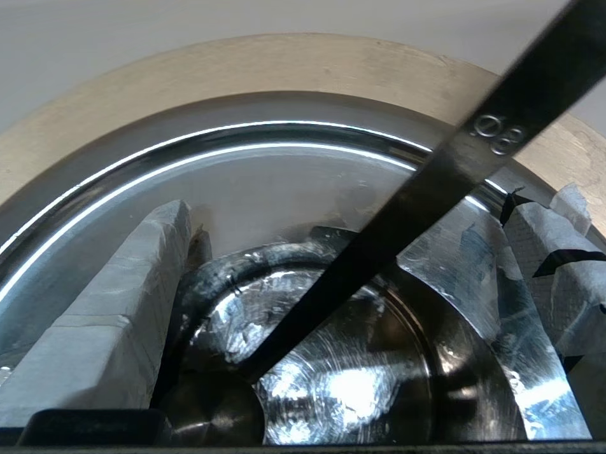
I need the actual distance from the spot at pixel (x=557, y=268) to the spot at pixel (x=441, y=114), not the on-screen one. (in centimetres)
Approximately 6.6 centimetres.
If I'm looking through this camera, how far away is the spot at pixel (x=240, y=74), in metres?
Approximately 0.138 metres.
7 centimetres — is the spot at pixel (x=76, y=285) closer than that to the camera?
No.
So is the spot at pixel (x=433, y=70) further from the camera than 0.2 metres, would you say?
No.
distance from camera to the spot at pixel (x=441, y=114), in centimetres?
Approximately 13.6 centimetres.
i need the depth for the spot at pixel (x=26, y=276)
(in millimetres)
Approximately 134 millimetres.
